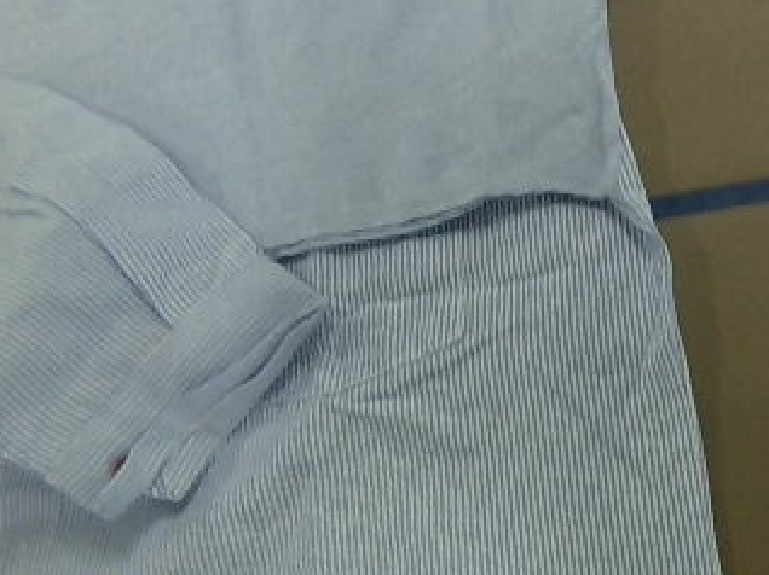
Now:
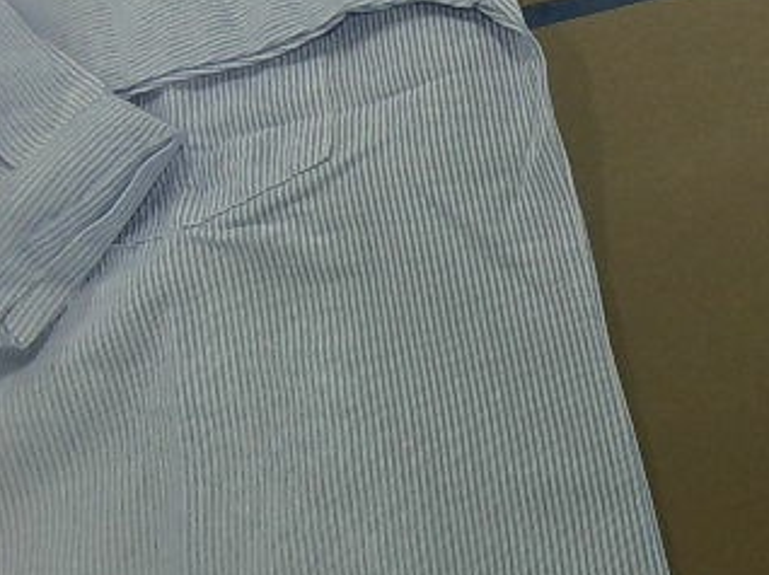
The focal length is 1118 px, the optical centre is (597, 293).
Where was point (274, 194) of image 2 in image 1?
[409, 369]
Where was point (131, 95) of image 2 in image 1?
[281, 256]
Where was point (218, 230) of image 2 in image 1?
[357, 400]
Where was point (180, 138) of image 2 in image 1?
[324, 307]
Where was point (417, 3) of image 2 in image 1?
[551, 192]
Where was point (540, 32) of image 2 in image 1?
[666, 226]
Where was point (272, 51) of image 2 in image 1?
[412, 226]
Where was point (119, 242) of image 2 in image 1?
[265, 401]
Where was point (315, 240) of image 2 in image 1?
[445, 417]
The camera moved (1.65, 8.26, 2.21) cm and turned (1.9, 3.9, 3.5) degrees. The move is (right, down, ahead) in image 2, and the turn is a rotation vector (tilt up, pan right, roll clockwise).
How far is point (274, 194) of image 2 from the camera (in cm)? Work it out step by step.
Same point in image 1: (409, 369)
Lens distortion: small
Without the rotation = (409, 369) rotated by (-1.9, -3.9, -3.5) degrees = (335, 422)
Parallax in y = 422 - 194 = 228 px
Pixels from centre = 422 - 293 = 129 px
Depth = (focal length * move down - pixels from centre * move ahead) / parallax = (1118 * 8.26 - 129 * 2.21) / 228 = (9234.68 - 285.09) / 228 = 8949.59 / 228 = 39.3 cm
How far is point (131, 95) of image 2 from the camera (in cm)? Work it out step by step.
Same point in image 1: (281, 256)
Lens distortion: small
Without the rotation = (281, 256) rotated by (-1.9, -3.9, -3.5) degrees = (197, 315)
Parallax in y = 315 - 95 = 220 px
Pixels from centre = 315 - 293 = 22 px
Depth = (focal length * move down - pixels from centre * move ahead) / parallax = (1118 * 8.26 - 22 * 2.21) / 220 = (9234.68 - 48.62) / 220 = 9186.06 / 220 = 41.8 cm
